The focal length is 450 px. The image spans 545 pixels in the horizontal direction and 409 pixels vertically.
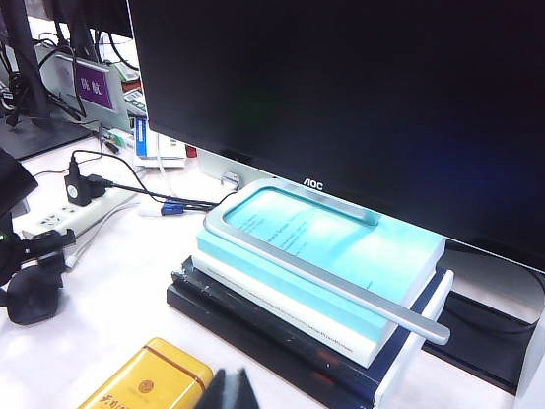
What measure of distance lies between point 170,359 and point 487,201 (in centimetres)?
33.6

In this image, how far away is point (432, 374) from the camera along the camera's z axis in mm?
510

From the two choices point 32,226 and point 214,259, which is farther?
point 32,226

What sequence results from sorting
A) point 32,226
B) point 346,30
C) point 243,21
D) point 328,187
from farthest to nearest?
1. point 32,226
2. point 328,187
3. point 243,21
4. point 346,30

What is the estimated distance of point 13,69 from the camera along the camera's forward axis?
3.310ft

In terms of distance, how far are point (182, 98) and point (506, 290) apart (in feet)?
1.637

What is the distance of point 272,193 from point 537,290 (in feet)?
1.263

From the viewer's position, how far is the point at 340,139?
0.437 m

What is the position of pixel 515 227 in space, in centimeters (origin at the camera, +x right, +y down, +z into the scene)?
(20.2, 1.9, 37.3)

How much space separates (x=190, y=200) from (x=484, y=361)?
50.7 cm

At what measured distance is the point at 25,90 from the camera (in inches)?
39.06

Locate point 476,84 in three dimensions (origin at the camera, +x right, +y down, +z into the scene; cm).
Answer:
(15.3, -9.0, 33.6)

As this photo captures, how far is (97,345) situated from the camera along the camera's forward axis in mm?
552

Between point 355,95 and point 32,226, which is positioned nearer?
point 355,95

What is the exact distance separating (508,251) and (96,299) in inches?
19.95

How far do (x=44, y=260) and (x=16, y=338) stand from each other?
0.359ft

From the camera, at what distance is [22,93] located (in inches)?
39.33

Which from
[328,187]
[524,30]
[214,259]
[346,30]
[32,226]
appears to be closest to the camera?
[524,30]

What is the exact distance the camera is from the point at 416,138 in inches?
15.26

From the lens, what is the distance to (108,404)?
41.6 centimetres

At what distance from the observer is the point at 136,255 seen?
69.0 cm

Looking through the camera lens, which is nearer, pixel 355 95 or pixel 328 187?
pixel 355 95

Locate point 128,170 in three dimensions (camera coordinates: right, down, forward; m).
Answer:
(-0.292, -0.068, 0.912)
